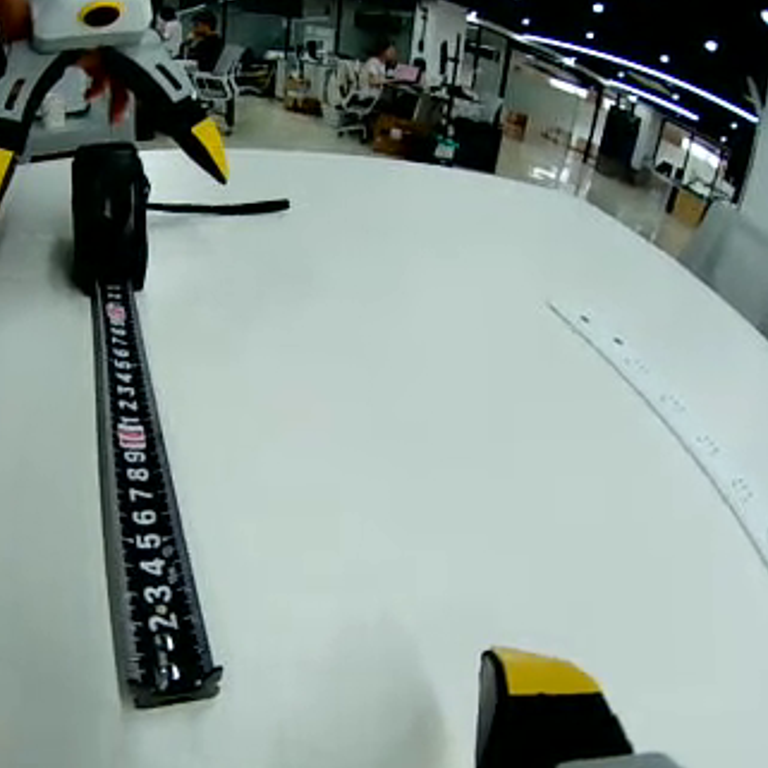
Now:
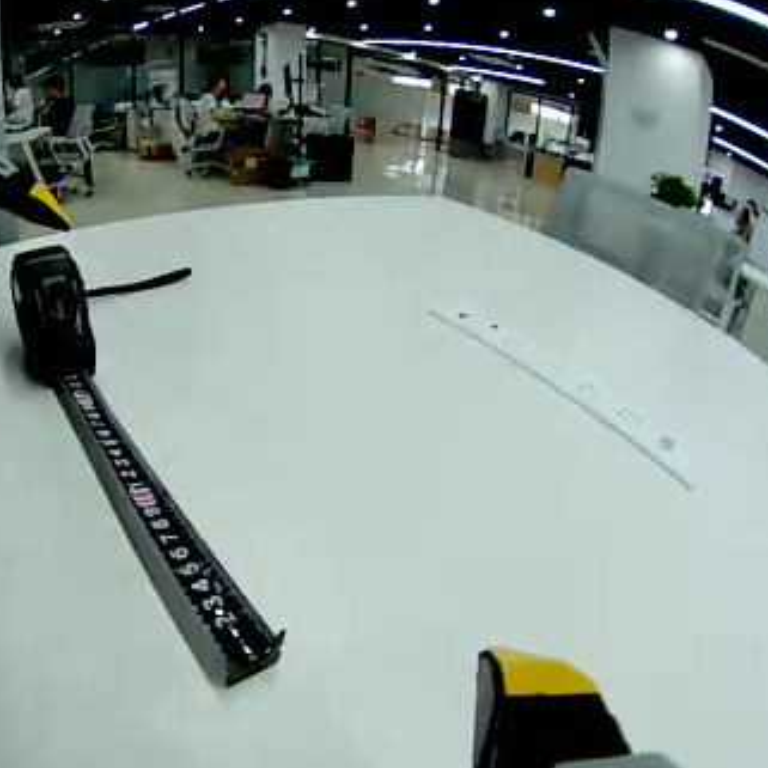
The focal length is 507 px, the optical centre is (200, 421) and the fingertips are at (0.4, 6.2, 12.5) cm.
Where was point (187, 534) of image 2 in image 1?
[164, 496]
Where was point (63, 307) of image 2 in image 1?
[112, 205]
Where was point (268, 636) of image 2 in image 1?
[205, 664]
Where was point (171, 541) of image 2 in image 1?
[140, 500]
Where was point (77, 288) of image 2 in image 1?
[136, 190]
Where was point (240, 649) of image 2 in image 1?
[166, 670]
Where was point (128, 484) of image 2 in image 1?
[120, 418]
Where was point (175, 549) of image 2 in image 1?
[142, 511]
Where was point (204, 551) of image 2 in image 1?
[174, 523]
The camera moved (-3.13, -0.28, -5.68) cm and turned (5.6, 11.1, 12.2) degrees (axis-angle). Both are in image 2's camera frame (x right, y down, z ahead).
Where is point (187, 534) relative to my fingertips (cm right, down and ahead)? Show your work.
In image 1: (164, 496)
Lens distortion: small
With the camera's turn undone = (164, 496) rotated by (-5.6, -11.1, -12.2) degrees = (85, 567)
Parallax in x = 85 - 187 = -102 px
Pixels from centre = 85 - 200 = -115 px
Depth = (focal length · move right - pixels from centre · move ahead) / parallax = (507 · (-3.13) - (-115) · (-5.68)) / (-102) = (-1586.91 - 653.2) / (-102) = -2240.11 / (-102) = 22.0 cm
Right of the camera = (x - centre x) · depth / focal length = (187 - 200) · 22.0 / 507 = -0.6 cm
Down from the camera = (y - centre y) · depth / focal length = (534 - 421) · 22.0 / 507 = 4.9 cm
From the fingertips = (right, down, depth) - fingertips = (-0.6, 4.9, 22.0) - (0.4, 6.2, 12.5) = (-1.0, -1.3, 9.5) cm
Would closing now pinch that exact spot? no
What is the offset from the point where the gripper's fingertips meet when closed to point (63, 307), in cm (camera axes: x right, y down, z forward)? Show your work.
In image 1: (112, 205)
Lens distortion: significant, but it mostly cancels in the depth
With the camera's turn undone = (112, 205) rotated by (-5.6, -11.1, -12.2) degrees = (-29, 284)
Parallax in x = -29 - 63 = -92 px
Pixels from centre = -29 - 200 = -229 px
Depth = (focal length · move right - pixels from centre · move ahead) / parallax = (507 · (-3.13) - (-229) · (-5.68)) / (-92) = (-1586.91 - 1300.72) / (-92) = -2887.63 / (-92) = 31.4 cm
Right of the camera ≈ -8.8 cm
Down from the camera ≈ -7.4 cm
From the fingertips = (right, down, depth) - fingertips = (-8.8, -7.4, 31.4) - (0.4, 6.2, 12.5) = (-9.2, -13.6, 18.9) cm
Would closing now pinch that exact spot? no
